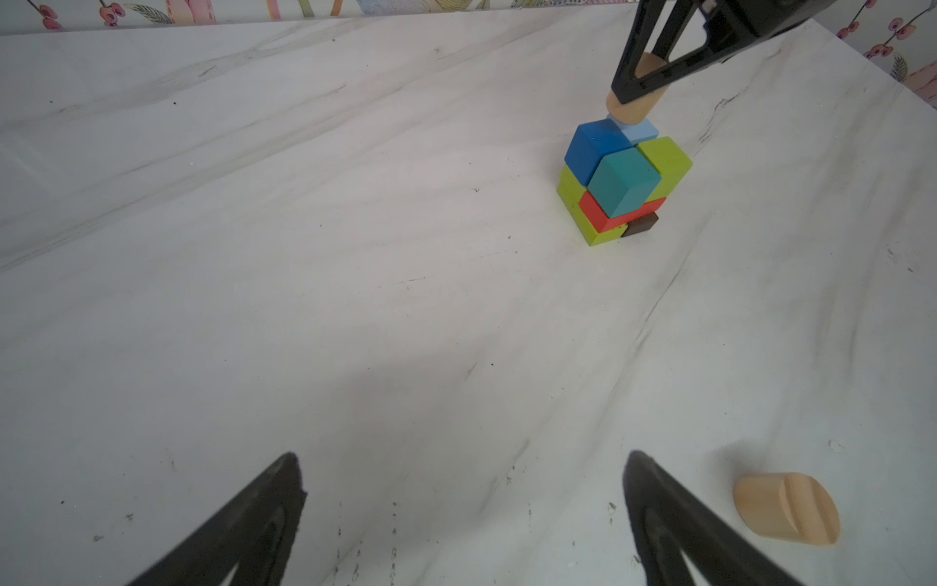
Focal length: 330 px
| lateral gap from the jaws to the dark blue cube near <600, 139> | 10 cm right |
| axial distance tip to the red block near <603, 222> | 18 cm |
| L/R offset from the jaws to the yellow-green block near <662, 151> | 15 cm right |
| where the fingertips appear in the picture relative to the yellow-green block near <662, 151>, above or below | below |
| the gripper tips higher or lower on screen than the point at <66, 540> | higher |
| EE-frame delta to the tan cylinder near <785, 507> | 16 cm right, then 8 cm down, then 4 cm forward |
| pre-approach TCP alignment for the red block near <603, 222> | 11 cm right, then 1 cm up |
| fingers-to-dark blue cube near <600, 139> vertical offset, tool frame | 7 cm up |
